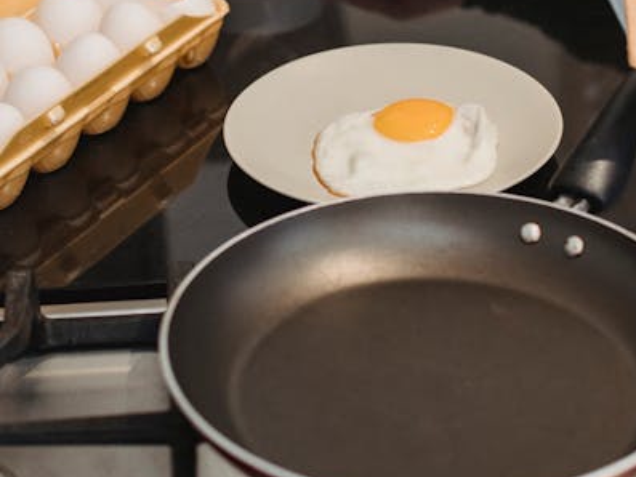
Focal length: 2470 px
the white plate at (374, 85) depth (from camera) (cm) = 153.8
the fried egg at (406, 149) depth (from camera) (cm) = 142.3
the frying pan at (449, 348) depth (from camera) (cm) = 127.5
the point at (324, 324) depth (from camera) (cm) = 129.2
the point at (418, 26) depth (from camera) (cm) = 166.5
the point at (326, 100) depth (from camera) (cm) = 151.4
